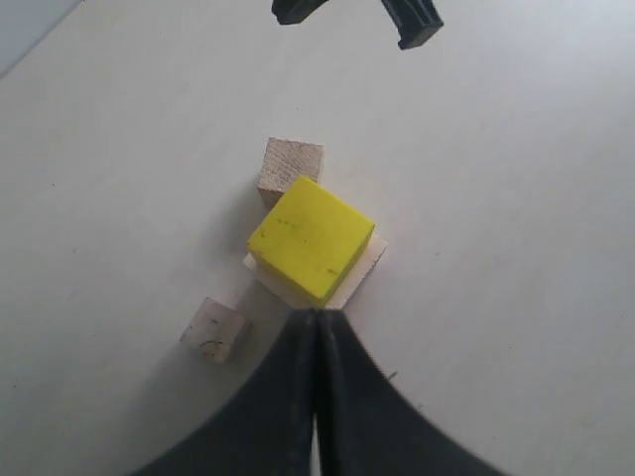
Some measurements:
If I want to set a napkin beside the yellow cube near [312, 238] on the side facing the wood cube near [216, 327], which side of the yellow cube near [312, 238] is that in the image, right or left? Format: JSON
Answer: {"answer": "left"}
A person facing the same way as the camera: which side of the yellow cube near [312, 238] is the wood cube near [216, 327] on for them, left or right? Format: JSON
Answer: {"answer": "left"}
If y increases upward from the bottom of the image, is the y of the yellow cube near [312, 238] minus the y of the wood cube near [216, 327] negative or positive? Format: JSON
Answer: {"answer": "positive"}
Rotate this image 180 degrees: would the yellow cube near [312, 238] then appear higher than the wood cube near [216, 327]? Format: JSON
Answer: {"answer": "no"}
